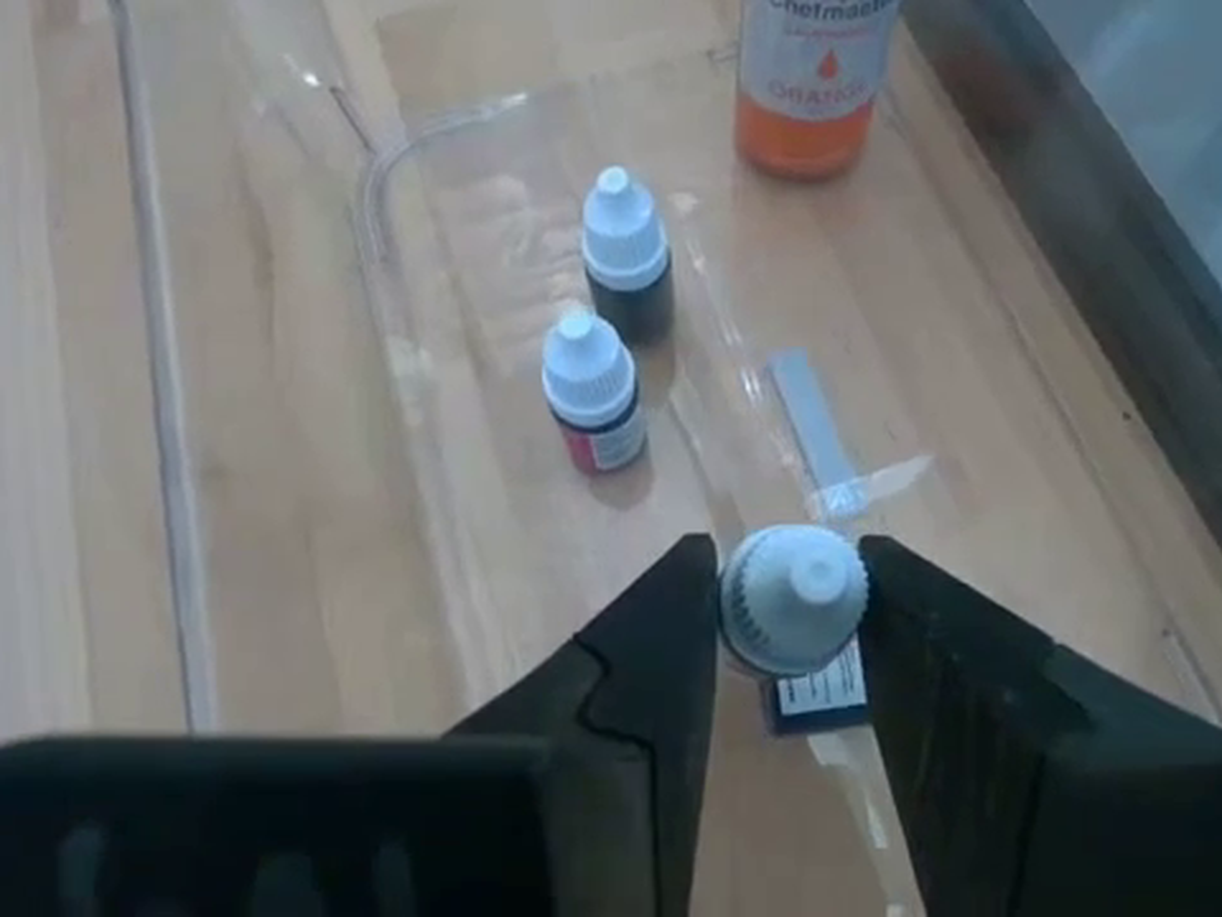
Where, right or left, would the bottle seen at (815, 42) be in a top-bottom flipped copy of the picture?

Right

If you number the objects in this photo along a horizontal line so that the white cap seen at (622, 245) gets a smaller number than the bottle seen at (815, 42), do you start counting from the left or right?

Left

